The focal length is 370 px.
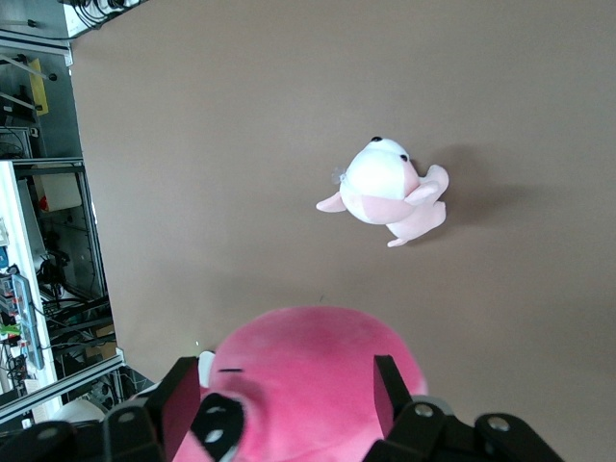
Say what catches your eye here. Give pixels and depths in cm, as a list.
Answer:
- pink toy (309, 374): 17.4 cm

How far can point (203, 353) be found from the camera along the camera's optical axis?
1.07 meters

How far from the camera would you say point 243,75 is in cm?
78.6

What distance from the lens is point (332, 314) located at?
0.685 ft

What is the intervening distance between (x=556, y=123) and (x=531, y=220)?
0.424 ft

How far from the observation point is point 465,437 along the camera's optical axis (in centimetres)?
10.3

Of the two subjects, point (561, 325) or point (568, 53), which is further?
point (561, 325)

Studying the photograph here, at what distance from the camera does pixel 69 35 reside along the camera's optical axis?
1.21m

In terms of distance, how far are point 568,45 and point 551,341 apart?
390 millimetres

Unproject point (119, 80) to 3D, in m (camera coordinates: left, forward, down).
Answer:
(0.566, 1.097, -0.452)

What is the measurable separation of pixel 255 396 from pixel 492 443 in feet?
0.34

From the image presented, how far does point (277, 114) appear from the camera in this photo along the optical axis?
0.75 metres

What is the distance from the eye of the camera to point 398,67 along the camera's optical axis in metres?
0.58

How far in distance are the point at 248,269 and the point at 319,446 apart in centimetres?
75.7

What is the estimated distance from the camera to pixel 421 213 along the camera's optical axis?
0.54 metres

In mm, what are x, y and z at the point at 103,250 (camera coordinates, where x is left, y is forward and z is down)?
(791, 1414, 69)

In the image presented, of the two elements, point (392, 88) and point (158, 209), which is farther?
point (158, 209)

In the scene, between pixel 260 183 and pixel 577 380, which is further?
pixel 260 183
